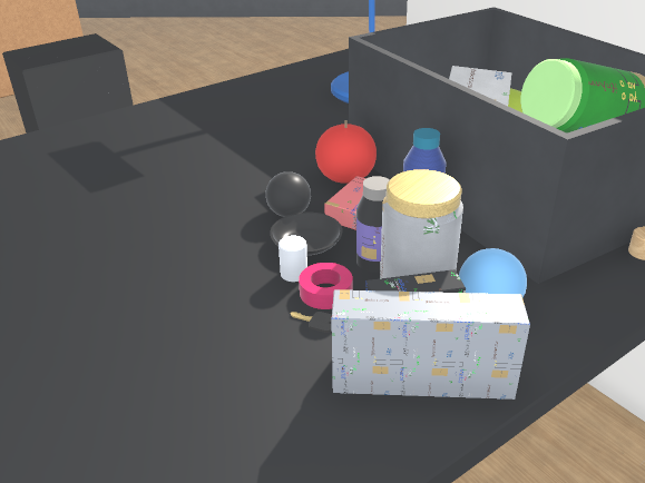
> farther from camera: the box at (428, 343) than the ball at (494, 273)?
no
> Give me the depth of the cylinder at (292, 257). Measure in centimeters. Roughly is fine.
70 cm
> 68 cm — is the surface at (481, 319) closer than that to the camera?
yes
